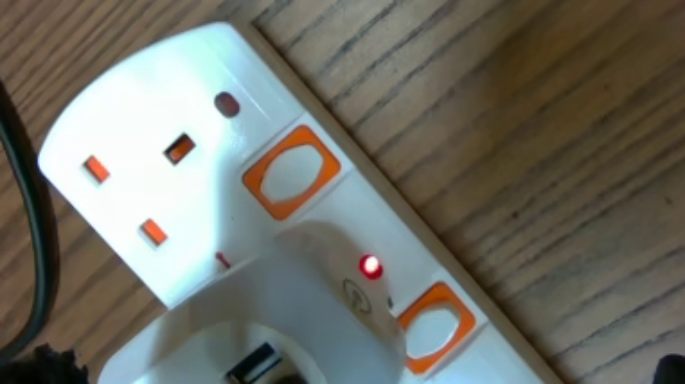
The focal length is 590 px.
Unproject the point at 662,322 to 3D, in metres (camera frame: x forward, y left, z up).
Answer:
(0.166, -0.093, -0.038)

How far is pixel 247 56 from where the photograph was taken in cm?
14.7

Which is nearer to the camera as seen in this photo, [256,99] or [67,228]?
[256,99]

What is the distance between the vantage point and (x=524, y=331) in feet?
0.570

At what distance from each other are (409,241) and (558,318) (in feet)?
0.183

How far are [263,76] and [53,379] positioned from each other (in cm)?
8.5

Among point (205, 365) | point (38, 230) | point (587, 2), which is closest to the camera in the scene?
point (205, 365)

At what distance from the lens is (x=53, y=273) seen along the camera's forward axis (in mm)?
195

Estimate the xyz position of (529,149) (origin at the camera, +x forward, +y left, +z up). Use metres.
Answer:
(0.160, -0.052, 0.012)

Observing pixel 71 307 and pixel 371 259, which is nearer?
pixel 371 259

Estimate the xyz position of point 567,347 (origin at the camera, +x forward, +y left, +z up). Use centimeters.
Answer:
(17.3, -6.7, -4.6)

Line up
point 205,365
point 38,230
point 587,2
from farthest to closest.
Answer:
point 38,230 → point 587,2 → point 205,365

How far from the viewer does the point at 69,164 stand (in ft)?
0.517

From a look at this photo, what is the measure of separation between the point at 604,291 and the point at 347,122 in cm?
8.9

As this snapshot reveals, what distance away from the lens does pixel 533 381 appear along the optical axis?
0.512 feet

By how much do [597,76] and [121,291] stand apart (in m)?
0.160

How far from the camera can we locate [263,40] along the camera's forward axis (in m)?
0.161

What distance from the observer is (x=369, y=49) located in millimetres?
160

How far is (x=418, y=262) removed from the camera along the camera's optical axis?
0.153 meters

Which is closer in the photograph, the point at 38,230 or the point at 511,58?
the point at 511,58

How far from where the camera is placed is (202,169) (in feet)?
0.494

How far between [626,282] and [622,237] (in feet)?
0.045
